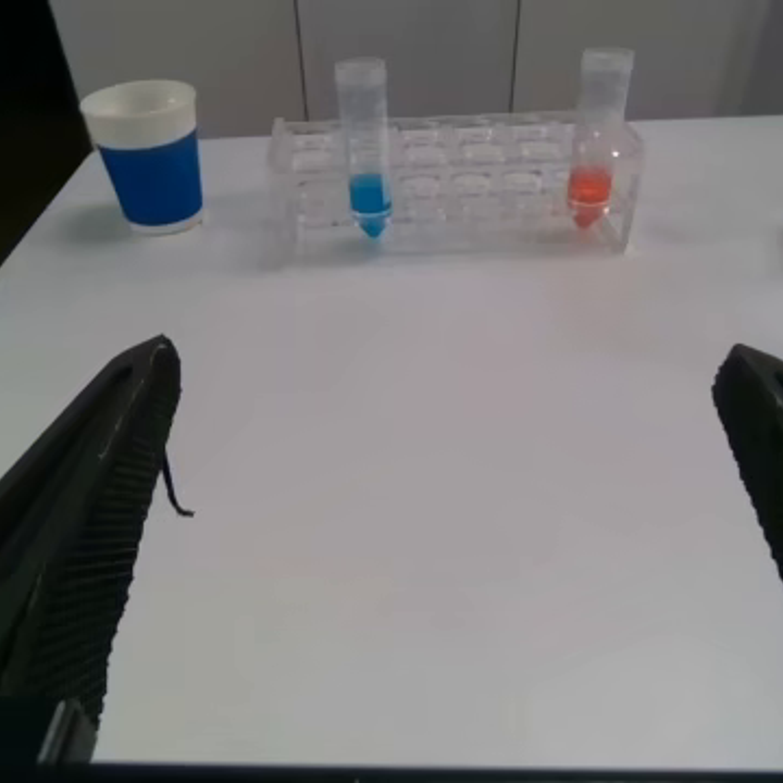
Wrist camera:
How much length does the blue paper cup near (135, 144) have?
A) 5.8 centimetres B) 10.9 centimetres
B
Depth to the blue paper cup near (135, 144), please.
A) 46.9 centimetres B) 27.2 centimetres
A
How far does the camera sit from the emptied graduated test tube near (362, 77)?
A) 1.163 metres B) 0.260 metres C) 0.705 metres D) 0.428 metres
D
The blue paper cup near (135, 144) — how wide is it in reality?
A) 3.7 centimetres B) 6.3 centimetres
B
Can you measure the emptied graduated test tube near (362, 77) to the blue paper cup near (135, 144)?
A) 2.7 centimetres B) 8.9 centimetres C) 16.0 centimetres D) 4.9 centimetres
C
